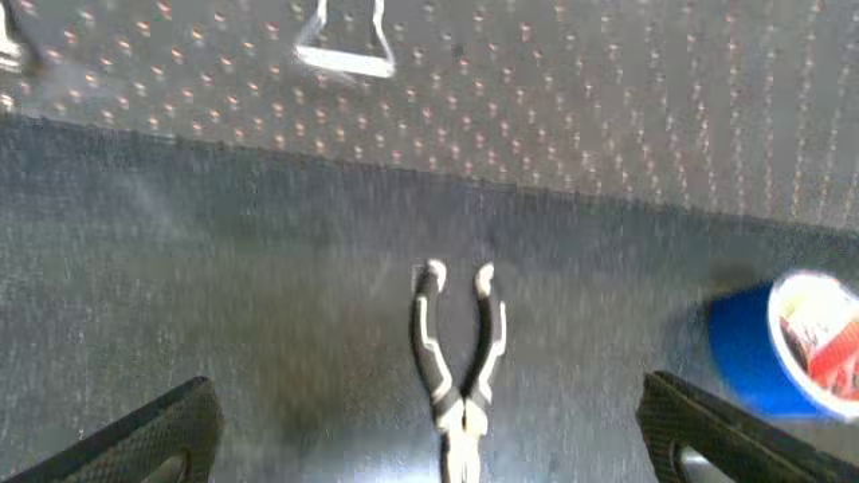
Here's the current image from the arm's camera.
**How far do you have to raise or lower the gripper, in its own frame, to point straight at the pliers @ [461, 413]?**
down 5.2 inches

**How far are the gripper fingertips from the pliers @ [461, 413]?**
6.9 inches

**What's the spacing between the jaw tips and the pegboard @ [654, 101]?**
9.9 inches

